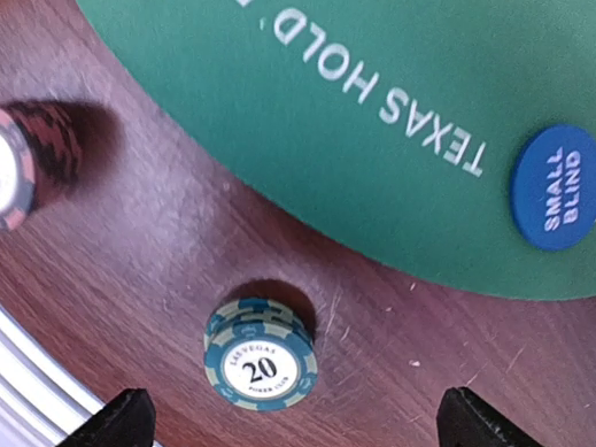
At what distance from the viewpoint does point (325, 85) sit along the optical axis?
4.64 inches

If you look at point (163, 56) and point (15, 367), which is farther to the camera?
point (15, 367)

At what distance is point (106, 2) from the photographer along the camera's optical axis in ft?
0.354

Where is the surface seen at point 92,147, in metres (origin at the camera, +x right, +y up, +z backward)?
(-0.073, 0.027, -0.124)

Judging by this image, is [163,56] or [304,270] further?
[304,270]

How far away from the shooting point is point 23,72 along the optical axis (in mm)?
115

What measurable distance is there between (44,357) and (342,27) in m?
0.187

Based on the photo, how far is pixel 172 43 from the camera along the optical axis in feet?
0.371

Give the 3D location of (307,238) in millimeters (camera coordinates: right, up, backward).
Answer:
(3, -5, -134)

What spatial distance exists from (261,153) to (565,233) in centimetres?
12.0

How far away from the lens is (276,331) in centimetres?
12.6

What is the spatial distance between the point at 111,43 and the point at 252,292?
0.101 m

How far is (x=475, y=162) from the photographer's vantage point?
125 millimetres

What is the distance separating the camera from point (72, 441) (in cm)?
6.4

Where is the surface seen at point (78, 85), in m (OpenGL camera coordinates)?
(-0.078, 0.049, -0.118)

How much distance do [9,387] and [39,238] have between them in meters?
0.096

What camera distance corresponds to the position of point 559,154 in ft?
0.397

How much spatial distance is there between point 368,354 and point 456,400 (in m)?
0.065

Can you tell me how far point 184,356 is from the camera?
148 millimetres

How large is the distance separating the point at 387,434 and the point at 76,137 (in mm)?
182

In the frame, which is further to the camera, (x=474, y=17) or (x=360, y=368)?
(x=360, y=368)
